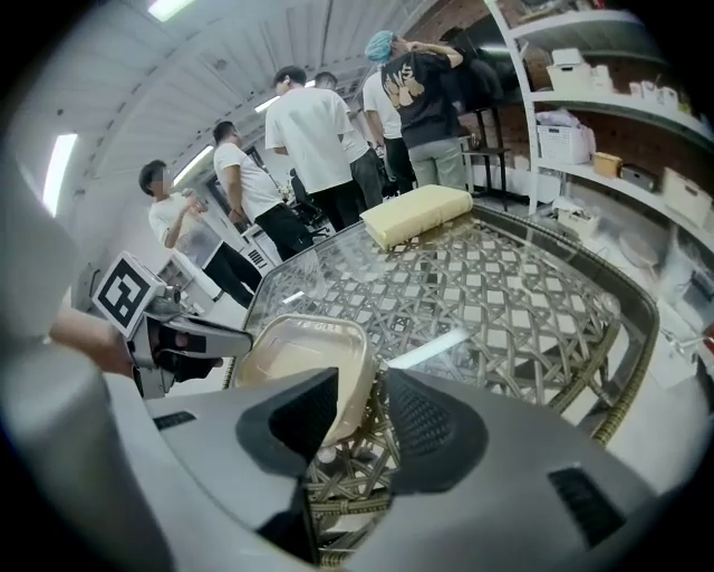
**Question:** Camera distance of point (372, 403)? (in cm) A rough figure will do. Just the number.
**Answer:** 16

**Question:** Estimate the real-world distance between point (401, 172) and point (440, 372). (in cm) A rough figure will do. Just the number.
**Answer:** 182

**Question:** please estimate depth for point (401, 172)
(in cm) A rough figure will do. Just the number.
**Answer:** 146

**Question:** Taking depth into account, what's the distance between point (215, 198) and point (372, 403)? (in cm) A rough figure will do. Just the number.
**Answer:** 581

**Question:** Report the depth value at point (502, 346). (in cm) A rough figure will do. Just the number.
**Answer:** 13

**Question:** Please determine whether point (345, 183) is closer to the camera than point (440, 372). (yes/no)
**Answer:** No.

